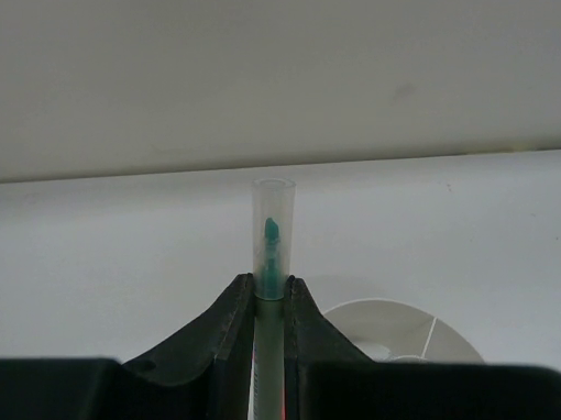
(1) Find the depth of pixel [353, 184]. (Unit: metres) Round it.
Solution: 0.45 metres
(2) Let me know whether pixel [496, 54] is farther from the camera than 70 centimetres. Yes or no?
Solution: no
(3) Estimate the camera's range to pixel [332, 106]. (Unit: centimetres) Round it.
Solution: 39 centimetres
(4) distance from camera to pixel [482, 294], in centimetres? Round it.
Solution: 40 centimetres
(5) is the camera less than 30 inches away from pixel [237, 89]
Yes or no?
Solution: yes
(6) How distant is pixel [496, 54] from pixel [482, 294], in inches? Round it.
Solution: 9 inches
